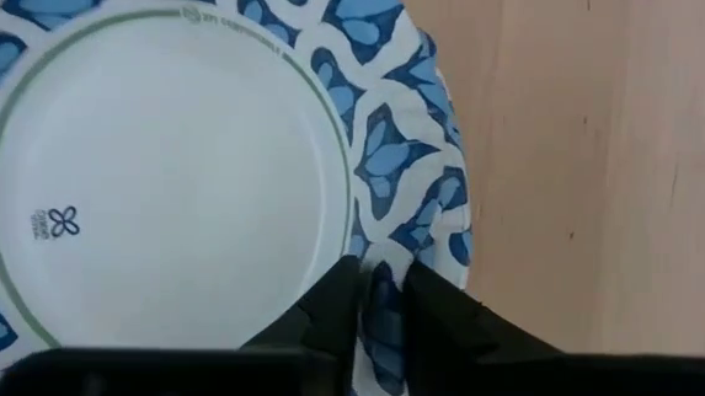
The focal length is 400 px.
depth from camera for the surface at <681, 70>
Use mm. 174 mm
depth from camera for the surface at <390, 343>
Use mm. 99 mm
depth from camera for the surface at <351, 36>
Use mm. 104 mm
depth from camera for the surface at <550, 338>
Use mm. 177 mm
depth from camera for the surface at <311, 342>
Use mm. 60 mm
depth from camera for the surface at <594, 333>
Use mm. 177 mm
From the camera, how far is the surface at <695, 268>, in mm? 175 mm
